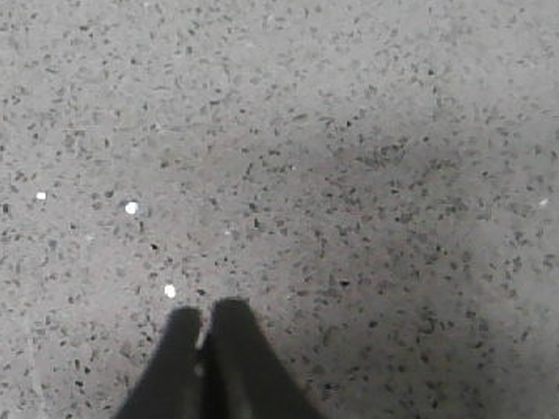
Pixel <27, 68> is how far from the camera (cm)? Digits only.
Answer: 24.1
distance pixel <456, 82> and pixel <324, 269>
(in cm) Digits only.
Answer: 7.7
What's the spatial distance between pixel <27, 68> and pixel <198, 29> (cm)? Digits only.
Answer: 5.7
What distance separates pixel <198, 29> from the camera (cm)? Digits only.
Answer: 25.2
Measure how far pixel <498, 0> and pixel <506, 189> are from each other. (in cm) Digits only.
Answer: 6.5
